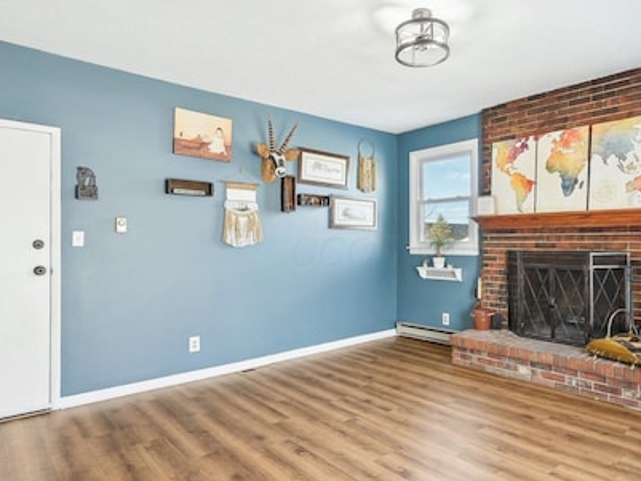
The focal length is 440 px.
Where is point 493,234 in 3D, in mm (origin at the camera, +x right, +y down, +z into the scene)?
(1808, -66, 4327)

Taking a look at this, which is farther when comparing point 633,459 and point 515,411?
point 515,411

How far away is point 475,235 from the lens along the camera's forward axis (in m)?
4.57

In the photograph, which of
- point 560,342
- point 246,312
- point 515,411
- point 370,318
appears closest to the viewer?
point 515,411

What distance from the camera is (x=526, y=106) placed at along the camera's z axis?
3.99 m

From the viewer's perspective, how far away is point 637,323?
10.2 ft

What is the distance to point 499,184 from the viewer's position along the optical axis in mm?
4187

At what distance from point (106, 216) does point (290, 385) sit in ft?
6.37

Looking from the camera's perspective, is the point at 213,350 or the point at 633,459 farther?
the point at 213,350

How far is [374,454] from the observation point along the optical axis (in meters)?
2.37

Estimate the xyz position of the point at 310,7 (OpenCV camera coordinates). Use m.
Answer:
(-0.03, -1.36, 2.63)

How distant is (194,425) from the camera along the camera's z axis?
9.77 ft

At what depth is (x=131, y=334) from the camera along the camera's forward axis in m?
3.74

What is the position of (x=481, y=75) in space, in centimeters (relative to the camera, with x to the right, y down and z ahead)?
(136, -137, 351)

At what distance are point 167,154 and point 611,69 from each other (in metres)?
3.71

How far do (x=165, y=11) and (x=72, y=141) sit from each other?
1.30 m

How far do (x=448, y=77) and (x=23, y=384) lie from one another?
12.7 feet

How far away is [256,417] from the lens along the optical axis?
3.04 m

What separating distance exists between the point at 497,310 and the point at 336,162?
92.7 inches

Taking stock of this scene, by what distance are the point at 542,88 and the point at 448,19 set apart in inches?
64.7

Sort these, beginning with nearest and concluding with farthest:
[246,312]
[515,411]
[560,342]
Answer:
[515,411] → [560,342] → [246,312]

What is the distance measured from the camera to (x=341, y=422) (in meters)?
2.84
